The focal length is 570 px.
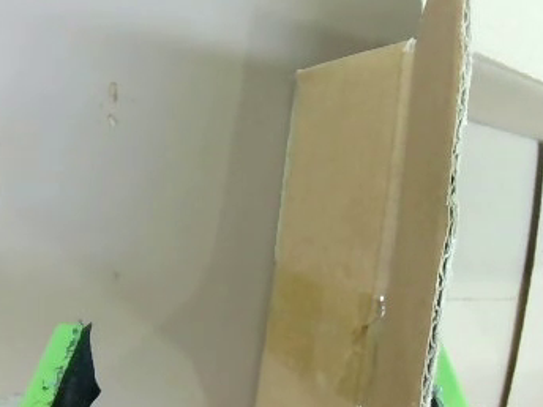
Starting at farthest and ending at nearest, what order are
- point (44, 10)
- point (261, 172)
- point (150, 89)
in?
point (261, 172) > point (150, 89) > point (44, 10)

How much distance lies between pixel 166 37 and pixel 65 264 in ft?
0.42

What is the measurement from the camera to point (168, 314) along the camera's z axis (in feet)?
0.96

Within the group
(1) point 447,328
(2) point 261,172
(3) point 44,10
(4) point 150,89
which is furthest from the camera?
(1) point 447,328

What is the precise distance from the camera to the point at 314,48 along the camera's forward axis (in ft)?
1.07

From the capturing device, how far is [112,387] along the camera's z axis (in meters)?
0.28

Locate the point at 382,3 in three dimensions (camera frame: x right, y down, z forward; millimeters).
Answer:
(73, -127, 348)

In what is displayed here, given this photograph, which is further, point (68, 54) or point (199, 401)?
point (199, 401)

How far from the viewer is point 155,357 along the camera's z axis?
29.1cm

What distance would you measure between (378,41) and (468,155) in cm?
10.1

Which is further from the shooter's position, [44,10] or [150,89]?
[150,89]

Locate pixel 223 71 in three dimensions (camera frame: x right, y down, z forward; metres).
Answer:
(-0.025, -0.071, 0.301)

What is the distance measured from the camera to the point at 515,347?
1.365 ft

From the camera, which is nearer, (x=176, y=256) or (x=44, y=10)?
(x=44, y=10)

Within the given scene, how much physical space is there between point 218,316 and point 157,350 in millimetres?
39

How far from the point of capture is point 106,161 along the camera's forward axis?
0.28 m

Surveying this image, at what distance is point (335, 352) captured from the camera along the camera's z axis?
25.6cm

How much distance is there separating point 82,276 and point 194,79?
11.7 centimetres

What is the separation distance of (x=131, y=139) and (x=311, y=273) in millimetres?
113

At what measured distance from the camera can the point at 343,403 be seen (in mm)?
244

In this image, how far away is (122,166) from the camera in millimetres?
279

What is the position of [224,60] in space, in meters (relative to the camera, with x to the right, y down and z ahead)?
(-0.024, -0.077, 0.301)

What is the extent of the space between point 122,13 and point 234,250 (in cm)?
13.9
